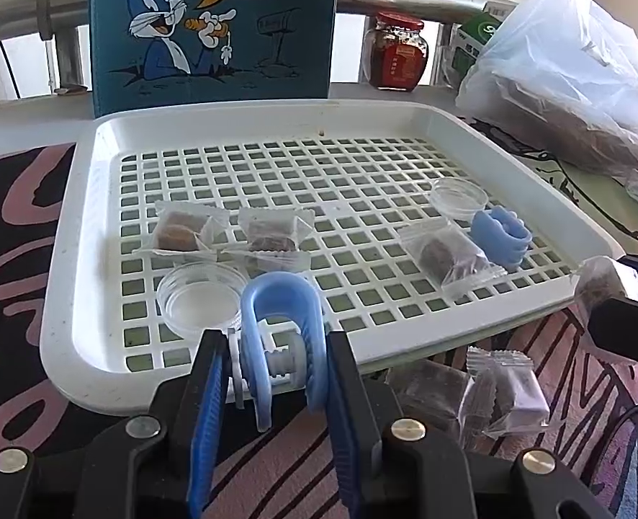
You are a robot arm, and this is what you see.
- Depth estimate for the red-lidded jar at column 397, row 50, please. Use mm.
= 513
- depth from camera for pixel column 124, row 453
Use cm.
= 7.0
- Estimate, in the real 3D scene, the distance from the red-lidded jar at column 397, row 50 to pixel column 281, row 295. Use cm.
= 49.0
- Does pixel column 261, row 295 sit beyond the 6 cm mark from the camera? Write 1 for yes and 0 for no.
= 1
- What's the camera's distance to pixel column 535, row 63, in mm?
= 445
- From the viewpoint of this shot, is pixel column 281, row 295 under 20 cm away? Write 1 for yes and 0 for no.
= 1
